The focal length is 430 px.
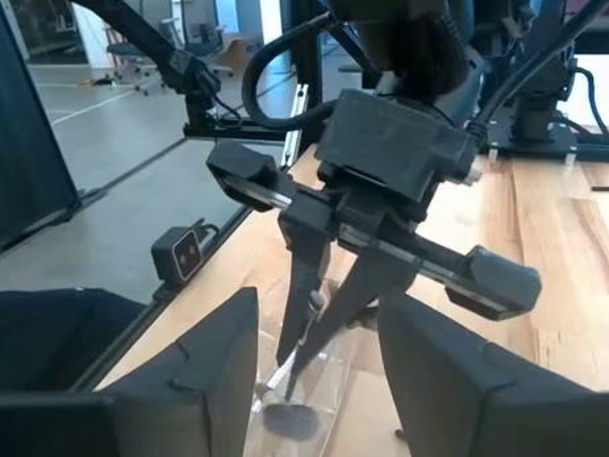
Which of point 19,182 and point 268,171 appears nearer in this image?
point 268,171

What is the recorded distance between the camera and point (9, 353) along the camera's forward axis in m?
0.53

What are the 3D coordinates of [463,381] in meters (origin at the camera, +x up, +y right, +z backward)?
(-0.024, 0.025, -0.068)

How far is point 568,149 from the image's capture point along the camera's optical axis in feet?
2.15

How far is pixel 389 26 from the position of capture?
0.657 feet

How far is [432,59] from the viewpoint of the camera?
21.5 cm

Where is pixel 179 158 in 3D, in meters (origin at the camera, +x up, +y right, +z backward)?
(0.493, -0.888, -2.991)

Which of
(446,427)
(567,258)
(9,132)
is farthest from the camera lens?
(9,132)

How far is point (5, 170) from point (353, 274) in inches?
93.56

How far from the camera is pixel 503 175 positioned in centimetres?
63.9

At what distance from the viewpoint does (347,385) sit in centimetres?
33.7

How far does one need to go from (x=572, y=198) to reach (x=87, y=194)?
2.56m

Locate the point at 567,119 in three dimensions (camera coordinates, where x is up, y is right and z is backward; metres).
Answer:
(0.173, 0.417, -0.699)

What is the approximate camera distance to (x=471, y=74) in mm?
238

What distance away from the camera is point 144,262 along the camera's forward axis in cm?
189.9

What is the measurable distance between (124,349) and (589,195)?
23.30 inches

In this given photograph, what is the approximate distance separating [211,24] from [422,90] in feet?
16.96

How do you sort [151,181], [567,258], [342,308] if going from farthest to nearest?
[151,181] → [567,258] → [342,308]

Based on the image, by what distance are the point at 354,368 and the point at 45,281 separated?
1.89m

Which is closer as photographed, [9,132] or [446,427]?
[446,427]

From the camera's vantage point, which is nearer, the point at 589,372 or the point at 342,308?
the point at 342,308

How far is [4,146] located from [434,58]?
93.82 inches

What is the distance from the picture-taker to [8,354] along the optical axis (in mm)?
531
